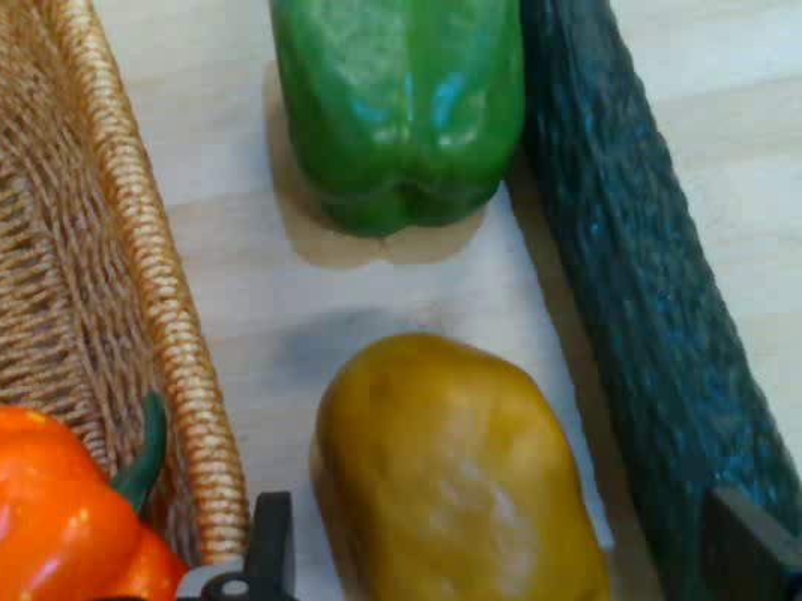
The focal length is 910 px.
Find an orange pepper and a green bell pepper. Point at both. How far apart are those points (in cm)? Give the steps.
Orange pepper: at (6, 558), depth ≈ 17.9 cm
Green bell pepper: at (397, 105), depth ≈ 23.1 cm
Difference in the image plane ≈ 13.1 cm
Depth difference = 23.1 - 17.9 = 5.2 cm
Total distance = √(difference in the image plane² + depth difference²) = √(13.1² + 5.2²) = 14.1 cm
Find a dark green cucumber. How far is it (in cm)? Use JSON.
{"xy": [654, 301], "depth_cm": 22.6}
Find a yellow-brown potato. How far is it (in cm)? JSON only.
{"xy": [458, 511], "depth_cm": 20.1}
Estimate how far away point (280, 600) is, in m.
0.12
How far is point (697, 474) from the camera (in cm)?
21.1
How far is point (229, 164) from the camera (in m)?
0.29
